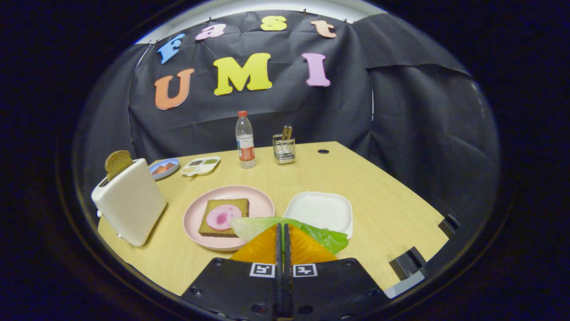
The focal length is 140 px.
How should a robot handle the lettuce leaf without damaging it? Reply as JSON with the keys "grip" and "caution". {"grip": "pinch it lightly between the fingertips", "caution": "avoid squeezing or pulling hard, since the leaf can tear or bruise"}
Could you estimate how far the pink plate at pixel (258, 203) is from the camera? around 32.2 centimeters
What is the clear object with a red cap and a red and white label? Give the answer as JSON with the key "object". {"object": "plastic bottle"}
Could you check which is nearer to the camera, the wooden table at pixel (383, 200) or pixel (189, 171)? the wooden table at pixel (383, 200)
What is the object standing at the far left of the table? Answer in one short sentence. It is a white toaster.
